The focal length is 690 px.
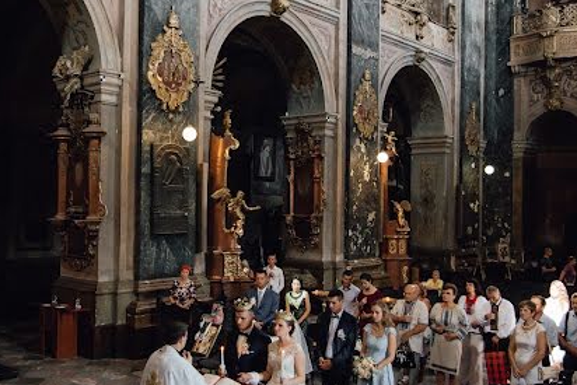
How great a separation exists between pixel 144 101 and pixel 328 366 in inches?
211

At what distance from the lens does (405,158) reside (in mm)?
20710

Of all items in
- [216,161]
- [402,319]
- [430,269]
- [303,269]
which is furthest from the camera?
[430,269]

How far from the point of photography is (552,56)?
20440 mm

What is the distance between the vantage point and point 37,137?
539 inches

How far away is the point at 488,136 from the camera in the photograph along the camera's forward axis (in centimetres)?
2033

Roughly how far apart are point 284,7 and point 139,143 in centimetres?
438

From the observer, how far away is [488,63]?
2068 centimetres

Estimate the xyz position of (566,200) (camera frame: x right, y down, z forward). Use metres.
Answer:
(8.41, 0.25, 22.08)

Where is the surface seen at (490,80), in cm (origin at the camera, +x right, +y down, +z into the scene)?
(580, -326, 2069)

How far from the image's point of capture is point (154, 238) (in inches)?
412

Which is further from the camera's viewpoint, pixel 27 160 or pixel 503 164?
pixel 503 164

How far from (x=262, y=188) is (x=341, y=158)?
17.5ft

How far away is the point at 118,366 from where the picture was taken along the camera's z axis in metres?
9.42

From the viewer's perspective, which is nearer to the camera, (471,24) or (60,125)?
(60,125)

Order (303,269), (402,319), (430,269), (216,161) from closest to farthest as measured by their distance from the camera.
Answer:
(402,319) < (216,161) < (303,269) < (430,269)

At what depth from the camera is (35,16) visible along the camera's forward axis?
42.8 feet

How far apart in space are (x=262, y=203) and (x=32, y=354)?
10.4m

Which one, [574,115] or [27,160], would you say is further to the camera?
[574,115]

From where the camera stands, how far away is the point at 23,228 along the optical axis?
13.7 metres

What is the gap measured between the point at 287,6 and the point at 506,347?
7.24 m

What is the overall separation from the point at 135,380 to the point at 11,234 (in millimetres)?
6227

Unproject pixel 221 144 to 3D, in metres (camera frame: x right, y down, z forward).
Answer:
(-1.21, -0.85, 12.24)
